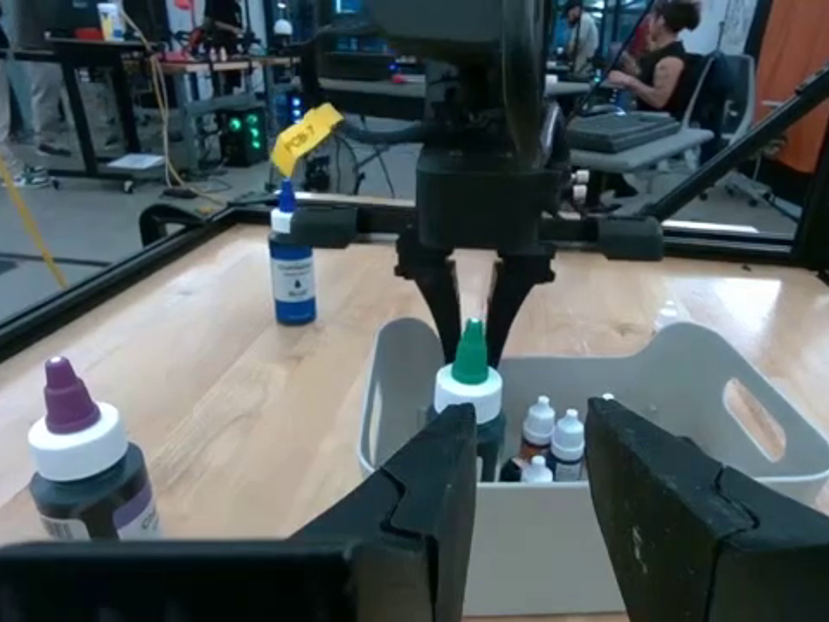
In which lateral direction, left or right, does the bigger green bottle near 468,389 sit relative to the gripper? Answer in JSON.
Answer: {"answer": "left"}
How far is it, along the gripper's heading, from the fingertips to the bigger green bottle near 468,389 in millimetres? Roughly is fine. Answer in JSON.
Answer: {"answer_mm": 124}
